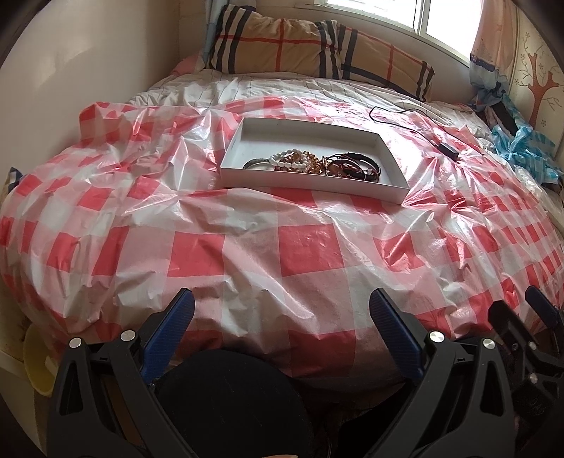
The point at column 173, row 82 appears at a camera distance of 71cm.
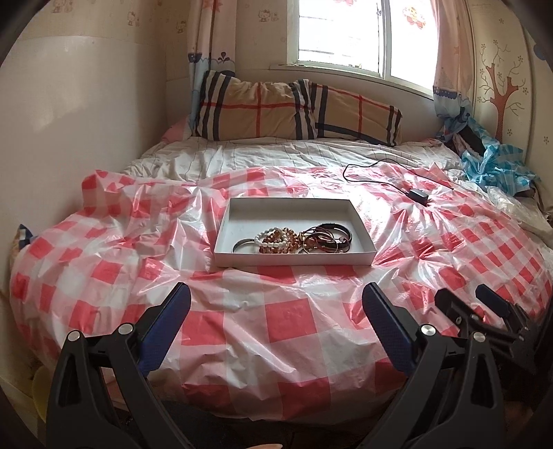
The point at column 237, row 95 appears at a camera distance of 94cm.
